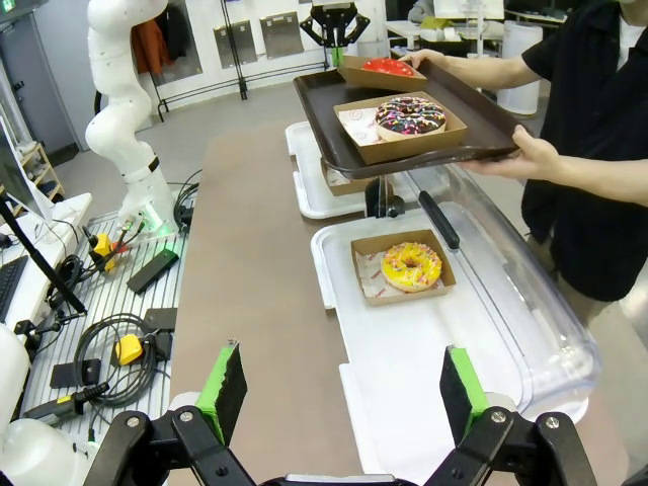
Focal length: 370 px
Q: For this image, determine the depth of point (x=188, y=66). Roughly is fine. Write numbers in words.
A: Twelve feet
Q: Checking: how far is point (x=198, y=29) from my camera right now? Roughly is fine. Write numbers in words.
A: Eleven feet
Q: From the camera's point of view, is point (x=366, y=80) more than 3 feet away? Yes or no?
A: No
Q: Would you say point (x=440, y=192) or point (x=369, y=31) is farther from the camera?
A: Point (x=369, y=31)
